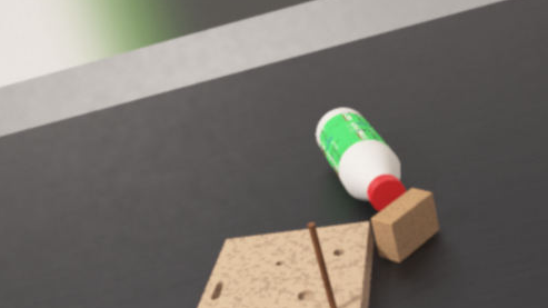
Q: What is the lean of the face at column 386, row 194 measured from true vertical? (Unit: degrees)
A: Approximately 0°
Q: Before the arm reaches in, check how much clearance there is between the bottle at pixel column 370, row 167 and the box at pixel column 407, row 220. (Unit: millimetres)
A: Approximately 13 millimetres
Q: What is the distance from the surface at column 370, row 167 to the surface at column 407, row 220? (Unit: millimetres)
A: Approximately 78 millimetres
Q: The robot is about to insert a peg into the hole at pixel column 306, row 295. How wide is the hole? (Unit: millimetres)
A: Approximately 13 millimetres
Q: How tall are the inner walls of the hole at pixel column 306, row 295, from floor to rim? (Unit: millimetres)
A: Approximately 4 millimetres
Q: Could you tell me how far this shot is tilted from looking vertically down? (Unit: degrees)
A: Approximately 67°
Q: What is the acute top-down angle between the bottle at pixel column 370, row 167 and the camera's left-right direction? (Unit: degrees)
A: Approximately 81°
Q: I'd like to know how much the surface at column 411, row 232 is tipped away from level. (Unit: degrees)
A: Approximately 90°
